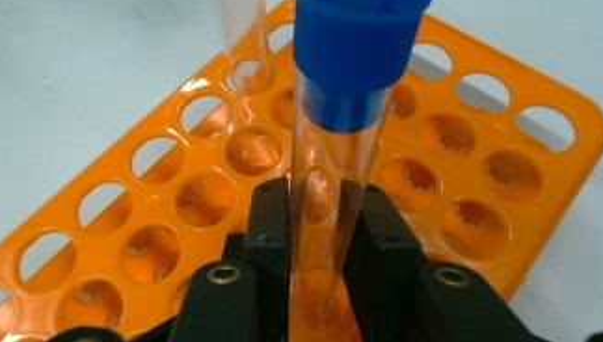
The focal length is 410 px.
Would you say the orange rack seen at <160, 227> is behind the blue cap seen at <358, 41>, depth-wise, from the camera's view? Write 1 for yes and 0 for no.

1

